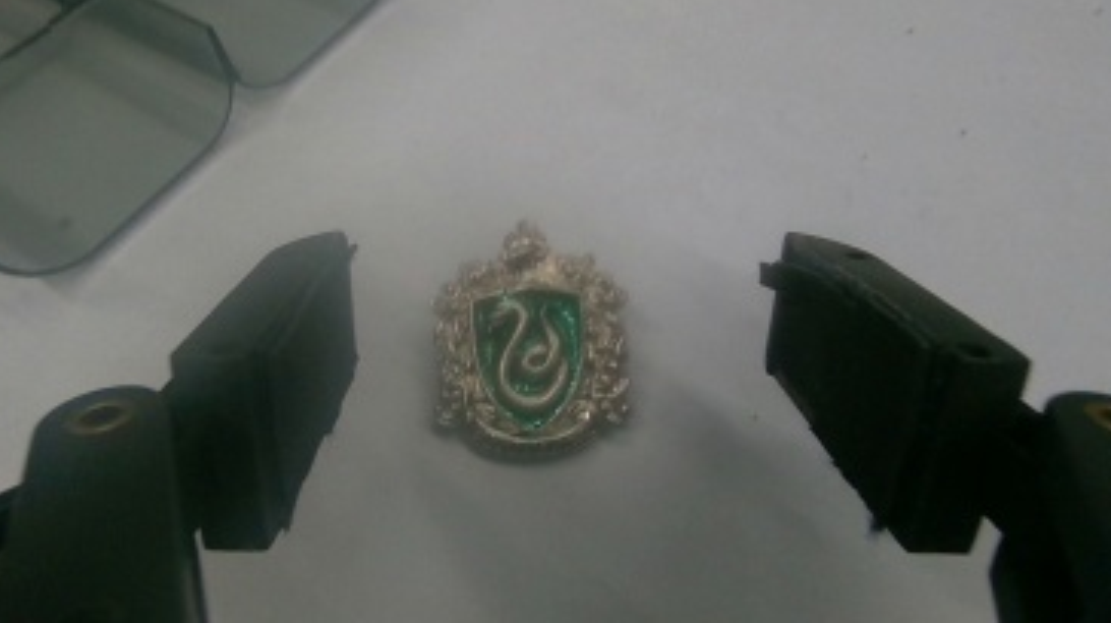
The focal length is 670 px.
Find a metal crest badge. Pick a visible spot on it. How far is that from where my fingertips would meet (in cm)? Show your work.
Where the fingertips would meet: pixel (561, 294), depth ≈ 11.2 cm
Metal crest badge: pixel (529, 340), depth ≈ 11.8 cm
Ahead = object depth - fingertip depth = 11.8 - 11.2 = 0.6 cm
Right of the fingertips ≈ -0.5 cm
Down from the fingertips ≈ 0.8 cm
Distance = √(ahead² + right² + down²) = √(0.6² + (-0.5)² + 0.8²) = 1.1 cm
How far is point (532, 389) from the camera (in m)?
0.114
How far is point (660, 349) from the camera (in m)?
0.123
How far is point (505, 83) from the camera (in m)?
0.160
